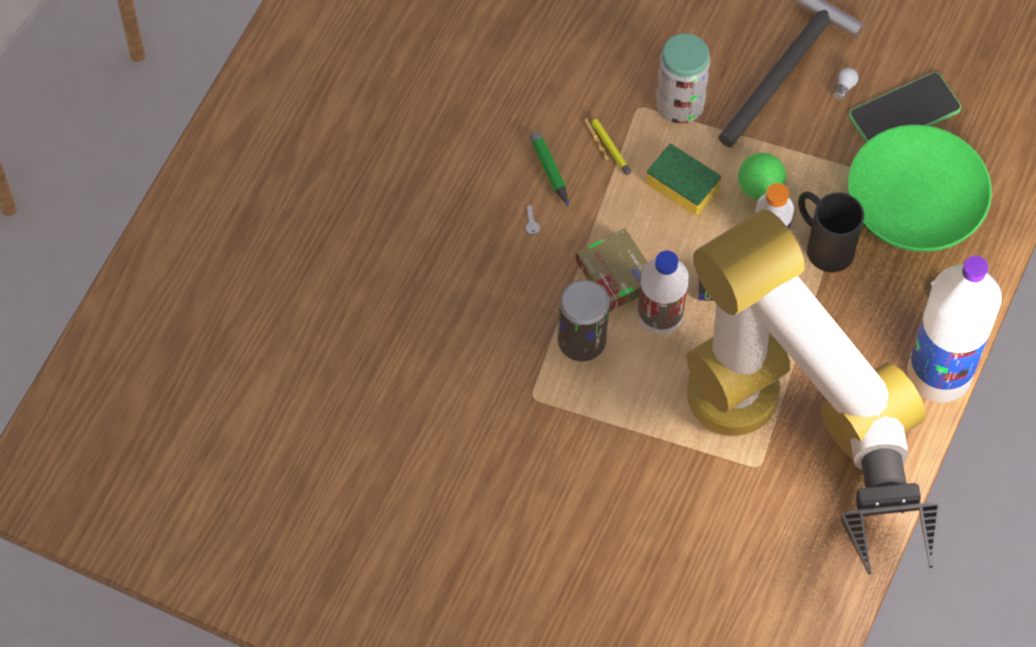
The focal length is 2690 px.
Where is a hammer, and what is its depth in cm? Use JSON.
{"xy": [790, 61], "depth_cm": 381.0}
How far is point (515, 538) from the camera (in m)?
3.52
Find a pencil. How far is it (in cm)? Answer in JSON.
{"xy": [609, 145], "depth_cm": 376.5}
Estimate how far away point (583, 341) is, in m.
3.57
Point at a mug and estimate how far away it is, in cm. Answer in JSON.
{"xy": [832, 230], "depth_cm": 371.3}
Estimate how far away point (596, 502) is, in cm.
353.9
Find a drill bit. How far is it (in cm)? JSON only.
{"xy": [596, 138], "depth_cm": 377.7}
